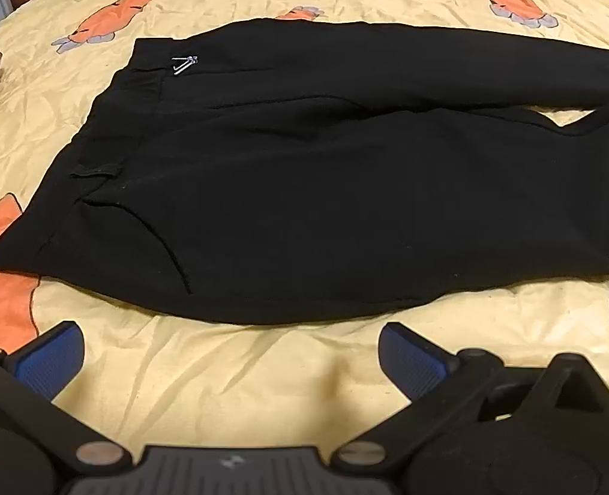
Estimate the distance between the camera and the point at x=575, y=210. Tell me briefly.
25.5 cm or so.
Estimate the distance between the camera and the point at x=528, y=153. Tell me briefly.
29.7 cm or so.
Estimate the distance between the camera and the point at x=604, y=287. Tell me briefly.
22.6 cm or so.
Estimate the distance between the camera and the point at x=251, y=207. Tell me briefly.
24.9 cm or so.
Estimate the distance between the camera and the point at x=104, y=355. Tell me briefly.
19.5 cm or so.
Estimate the distance between the camera and the point at x=378, y=327. Tell me briefly.
21.0 cm or so.
Depth reading at the point at x=50, y=73? Tell me briefly.
Roughly 40.9 cm.
I'd like to know the distance between the point at x=50, y=73 and the point at x=378, y=327. Tell me briefly.
Somewhere around 43.5 cm.
